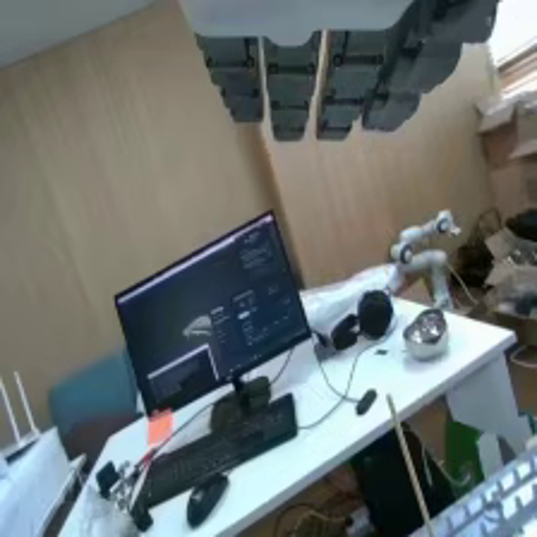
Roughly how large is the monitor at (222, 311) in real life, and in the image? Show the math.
Physical size ≈ 52.7 cm
Edges: (133, 361), (290, 274)
Apparent size = √((290 − 133)² + (361 − 274)²) = 179 px
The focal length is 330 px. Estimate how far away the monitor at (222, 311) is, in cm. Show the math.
Depth = focal length × physical size ÷ apparent size = 330 × 52.7 ÷ 179 = 97.2 cm
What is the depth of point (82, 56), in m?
2.480
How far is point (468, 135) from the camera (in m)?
2.877
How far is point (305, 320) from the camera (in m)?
1.021
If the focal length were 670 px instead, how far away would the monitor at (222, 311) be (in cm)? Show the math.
Depth = focal length × physical size ÷ apparent size = 670 × 52.7 ÷ 179 = 197.3 cm
